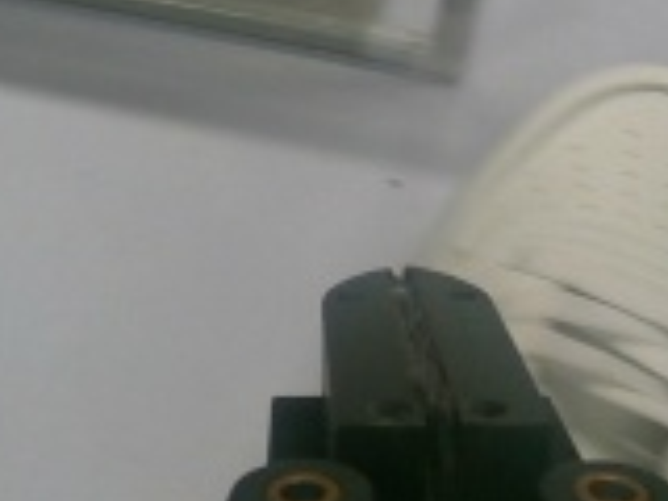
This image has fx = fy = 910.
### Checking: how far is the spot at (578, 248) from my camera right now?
about 175 millimeters

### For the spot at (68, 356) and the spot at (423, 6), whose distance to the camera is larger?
the spot at (423, 6)

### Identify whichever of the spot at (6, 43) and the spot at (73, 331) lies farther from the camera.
the spot at (6, 43)

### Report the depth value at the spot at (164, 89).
about 289 millimeters

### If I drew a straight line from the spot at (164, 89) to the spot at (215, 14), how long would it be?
about 31 millimeters

